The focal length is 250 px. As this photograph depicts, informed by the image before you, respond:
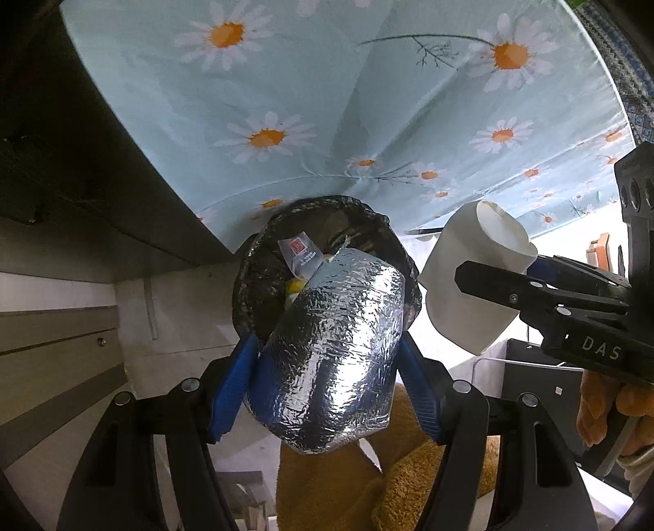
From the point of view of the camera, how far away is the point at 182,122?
98 millimetres

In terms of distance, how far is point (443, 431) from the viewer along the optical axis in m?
0.059

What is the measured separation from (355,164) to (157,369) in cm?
89.3

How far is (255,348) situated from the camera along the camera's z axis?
102mm

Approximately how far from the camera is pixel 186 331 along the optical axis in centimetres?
73.0

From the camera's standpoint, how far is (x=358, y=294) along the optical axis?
0.326 feet

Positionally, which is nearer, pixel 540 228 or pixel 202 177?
pixel 202 177

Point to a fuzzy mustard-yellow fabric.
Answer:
(339, 482)

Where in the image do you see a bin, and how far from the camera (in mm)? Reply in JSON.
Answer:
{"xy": [262, 282], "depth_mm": 368}

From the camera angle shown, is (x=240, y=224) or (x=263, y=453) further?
(x=263, y=453)

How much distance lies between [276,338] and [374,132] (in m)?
0.152

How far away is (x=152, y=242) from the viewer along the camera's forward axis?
0.361 metres

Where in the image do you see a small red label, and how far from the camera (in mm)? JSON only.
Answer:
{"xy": [301, 255], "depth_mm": 362}

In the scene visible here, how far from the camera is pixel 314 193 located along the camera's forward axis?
0.294m

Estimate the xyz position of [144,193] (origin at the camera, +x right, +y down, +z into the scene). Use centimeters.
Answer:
(-16.7, -7.3, 17.7)

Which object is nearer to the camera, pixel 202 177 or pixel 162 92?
pixel 162 92

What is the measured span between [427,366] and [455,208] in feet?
1.179

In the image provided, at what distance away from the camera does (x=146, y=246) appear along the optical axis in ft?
1.237

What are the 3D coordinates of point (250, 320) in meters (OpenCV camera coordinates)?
(-0.097, 0.059, 0.302)

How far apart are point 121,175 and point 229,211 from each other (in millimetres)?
135
